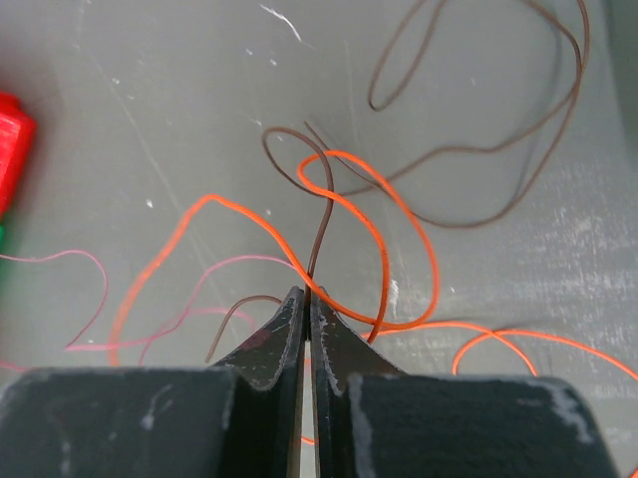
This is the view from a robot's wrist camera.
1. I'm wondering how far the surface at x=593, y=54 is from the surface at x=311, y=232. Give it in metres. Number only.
0.194
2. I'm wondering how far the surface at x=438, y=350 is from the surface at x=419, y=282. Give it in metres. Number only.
0.047
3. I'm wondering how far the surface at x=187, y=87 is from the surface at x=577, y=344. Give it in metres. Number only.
0.315
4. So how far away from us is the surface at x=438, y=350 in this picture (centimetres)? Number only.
25.8
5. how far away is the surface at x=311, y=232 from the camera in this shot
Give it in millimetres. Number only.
280
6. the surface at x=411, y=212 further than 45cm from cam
No
